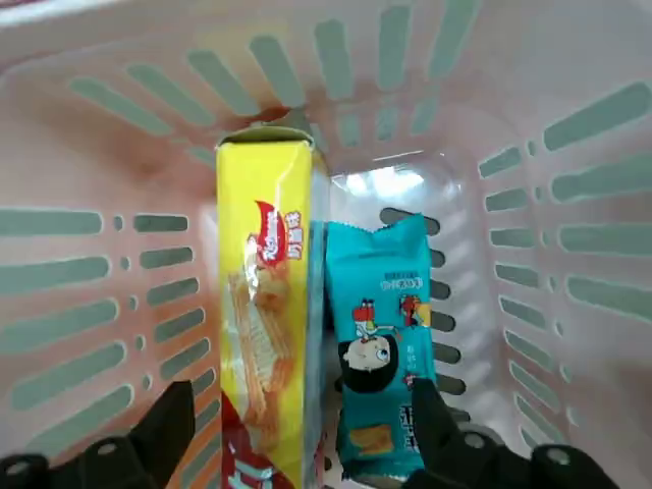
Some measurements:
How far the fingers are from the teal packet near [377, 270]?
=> ~0.065 meters
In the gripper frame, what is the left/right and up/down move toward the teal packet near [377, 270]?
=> Right 0.033 meters and up 0.038 meters
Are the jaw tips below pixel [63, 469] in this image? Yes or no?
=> No
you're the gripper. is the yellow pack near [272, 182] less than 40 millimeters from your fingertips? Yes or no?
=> No
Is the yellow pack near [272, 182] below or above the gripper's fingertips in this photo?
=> Above
